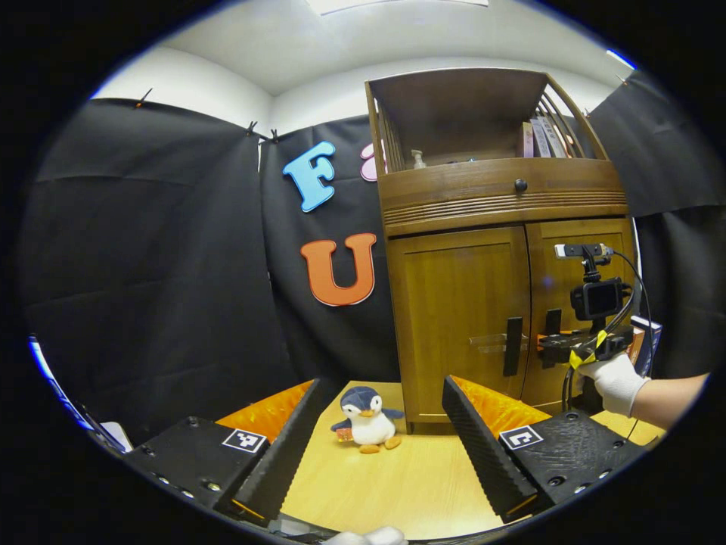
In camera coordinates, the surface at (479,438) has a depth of 7 centimeters.
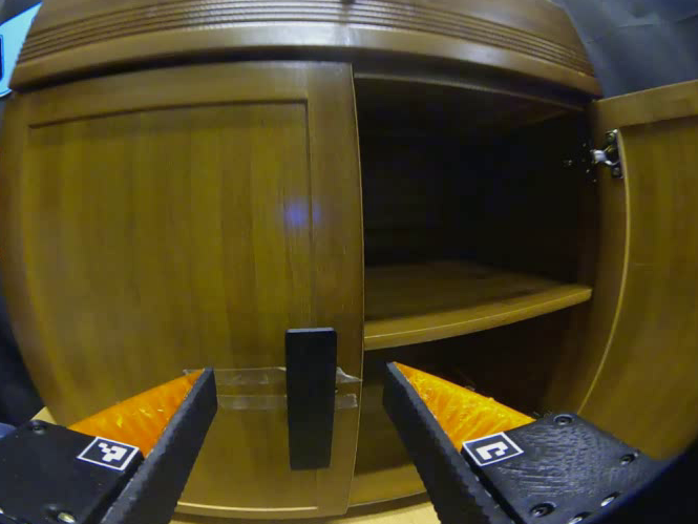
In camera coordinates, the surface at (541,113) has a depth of 27 centimeters.
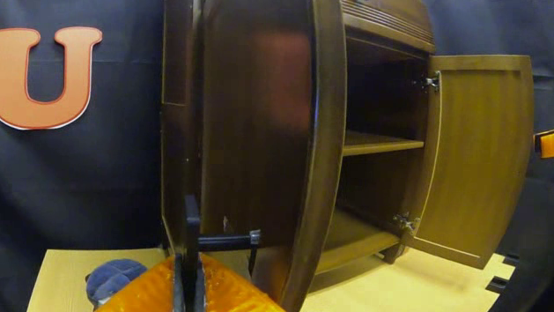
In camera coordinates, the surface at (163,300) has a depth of 9 centimeters.
